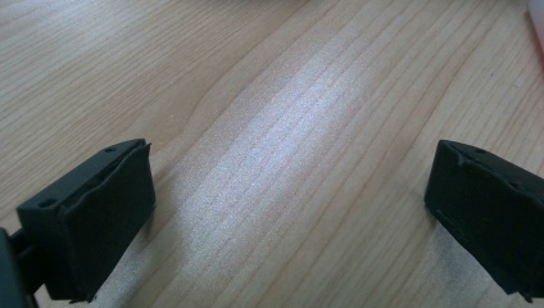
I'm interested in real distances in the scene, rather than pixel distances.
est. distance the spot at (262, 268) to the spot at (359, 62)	9.2 centimeters
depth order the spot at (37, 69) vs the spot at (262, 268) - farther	the spot at (37, 69)
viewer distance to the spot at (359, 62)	12.0 centimeters
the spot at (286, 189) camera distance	9.8 centimeters
